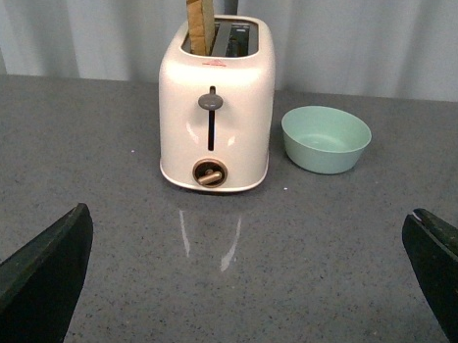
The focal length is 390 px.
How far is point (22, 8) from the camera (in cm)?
70.3
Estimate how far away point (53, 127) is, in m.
0.609
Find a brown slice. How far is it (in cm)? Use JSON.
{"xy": [200, 7], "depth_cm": 43.2}
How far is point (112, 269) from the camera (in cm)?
38.0
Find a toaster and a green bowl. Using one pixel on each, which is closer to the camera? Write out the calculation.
Toaster: pixel (215, 95), depth ≈ 38.4 cm
Green bowl: pixel (326, 139), depth ≈ 58.6 cm
Depths: 38.4 < 58.6
Answer: toaster
